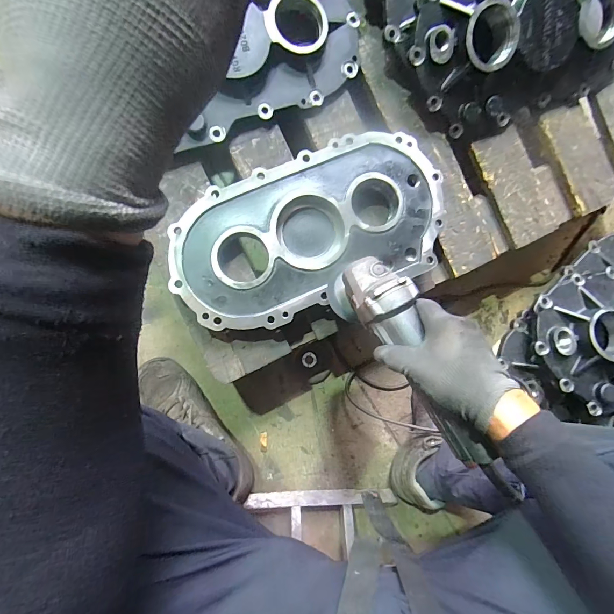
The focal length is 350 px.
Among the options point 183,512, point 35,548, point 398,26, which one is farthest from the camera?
point 398,26

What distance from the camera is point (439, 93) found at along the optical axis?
528 mm

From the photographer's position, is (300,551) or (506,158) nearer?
(300,551)

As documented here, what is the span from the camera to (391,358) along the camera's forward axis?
0.381 m

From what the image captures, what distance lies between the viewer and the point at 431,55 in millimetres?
499

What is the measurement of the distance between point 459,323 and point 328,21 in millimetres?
490

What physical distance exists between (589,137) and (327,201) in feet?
1.638

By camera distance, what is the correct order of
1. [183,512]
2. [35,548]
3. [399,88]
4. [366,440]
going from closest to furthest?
[35,548]
[183,512]
[399,88]
[366,440]

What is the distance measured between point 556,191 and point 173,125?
72.2cm

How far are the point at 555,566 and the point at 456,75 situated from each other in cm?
62.1

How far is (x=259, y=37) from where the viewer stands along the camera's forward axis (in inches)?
18.82

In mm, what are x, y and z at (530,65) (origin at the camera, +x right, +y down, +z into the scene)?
(341, -369, 529)

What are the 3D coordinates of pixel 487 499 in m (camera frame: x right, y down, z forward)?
(0.265, 0.282, 0.509)

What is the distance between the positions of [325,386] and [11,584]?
0.592 meters

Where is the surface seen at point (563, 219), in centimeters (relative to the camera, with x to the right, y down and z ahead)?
(46.0, -15.7, 62.1)

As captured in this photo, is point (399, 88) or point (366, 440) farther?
point (366, 440)

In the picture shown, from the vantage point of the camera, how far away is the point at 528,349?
615mm

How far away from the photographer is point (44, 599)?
11.4 centimetres

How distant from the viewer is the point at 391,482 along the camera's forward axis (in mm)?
674

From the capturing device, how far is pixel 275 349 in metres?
0.527

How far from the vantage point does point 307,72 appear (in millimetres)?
519

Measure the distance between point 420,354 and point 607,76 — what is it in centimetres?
65.0

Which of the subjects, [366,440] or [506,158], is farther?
[366,440]
